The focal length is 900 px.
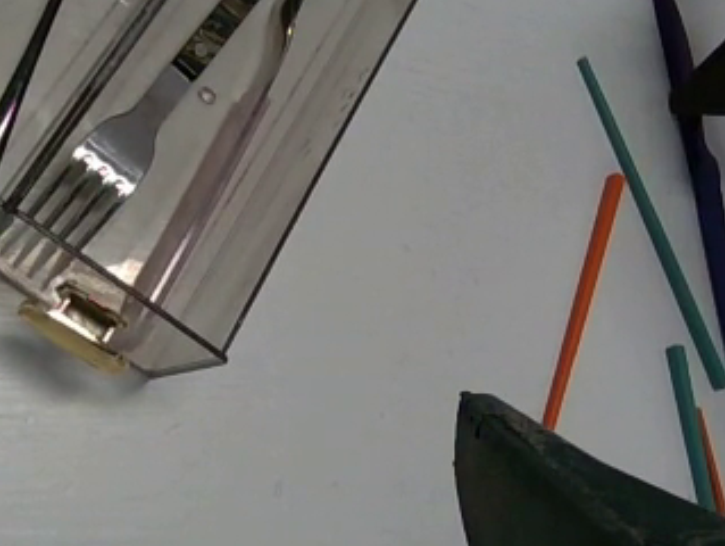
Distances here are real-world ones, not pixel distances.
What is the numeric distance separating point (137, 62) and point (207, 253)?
79 mm

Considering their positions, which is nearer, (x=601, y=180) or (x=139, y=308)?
(x=139, y=308)

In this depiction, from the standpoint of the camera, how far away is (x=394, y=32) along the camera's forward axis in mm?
418

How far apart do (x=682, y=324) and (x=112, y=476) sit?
0.320 m

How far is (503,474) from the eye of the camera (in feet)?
0.404

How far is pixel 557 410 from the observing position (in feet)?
1.410

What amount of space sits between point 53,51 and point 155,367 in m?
0.124

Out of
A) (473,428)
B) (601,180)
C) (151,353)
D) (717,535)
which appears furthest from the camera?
(601,180)

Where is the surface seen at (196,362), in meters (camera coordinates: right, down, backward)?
(-0.054, 0.029, -0.287)

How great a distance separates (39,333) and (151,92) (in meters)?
0.102

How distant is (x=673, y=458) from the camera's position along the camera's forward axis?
471 millimetres

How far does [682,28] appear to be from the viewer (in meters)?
0.536

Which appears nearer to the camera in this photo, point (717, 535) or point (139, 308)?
point (717, 535)

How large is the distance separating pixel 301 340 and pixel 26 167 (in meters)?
0.127

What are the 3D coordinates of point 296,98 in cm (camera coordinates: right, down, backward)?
(-2.9, -7.3, -38.1)

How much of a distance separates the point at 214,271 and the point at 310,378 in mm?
58

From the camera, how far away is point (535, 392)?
0.427 meters

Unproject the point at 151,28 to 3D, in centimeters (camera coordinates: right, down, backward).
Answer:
(-8.3, -9.6, -34.7)

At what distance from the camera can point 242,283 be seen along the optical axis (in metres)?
0.351

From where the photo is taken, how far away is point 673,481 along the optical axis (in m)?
0.468

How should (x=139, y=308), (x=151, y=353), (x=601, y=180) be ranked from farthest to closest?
(x=601, y=180)
(x=151, y=353)
(x=139, y=308)

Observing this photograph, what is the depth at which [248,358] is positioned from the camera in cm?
34.7

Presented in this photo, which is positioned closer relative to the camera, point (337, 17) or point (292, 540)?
point (292, 540)
